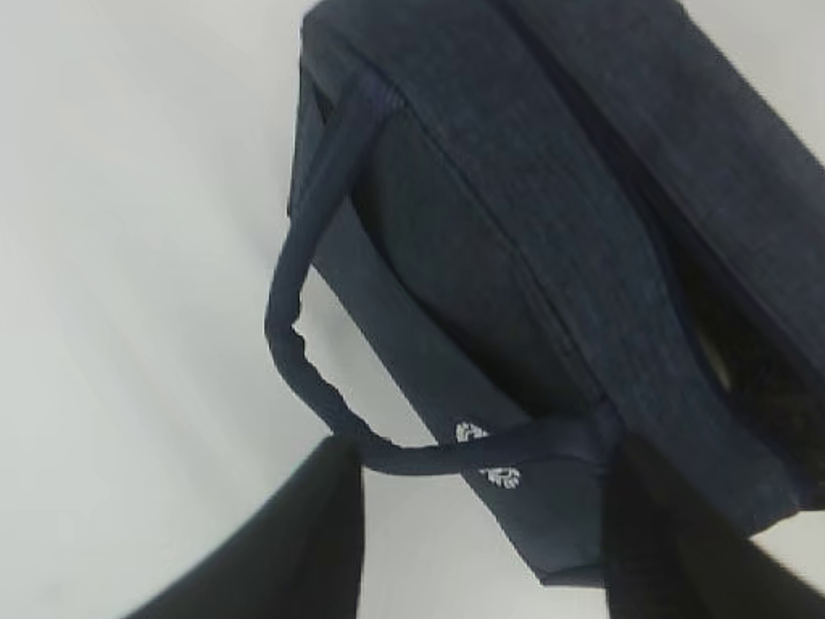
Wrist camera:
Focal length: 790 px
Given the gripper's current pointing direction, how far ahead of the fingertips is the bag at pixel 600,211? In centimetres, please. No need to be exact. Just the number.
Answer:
10
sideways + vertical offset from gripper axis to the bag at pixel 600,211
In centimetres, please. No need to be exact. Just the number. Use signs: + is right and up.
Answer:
(3, 2)
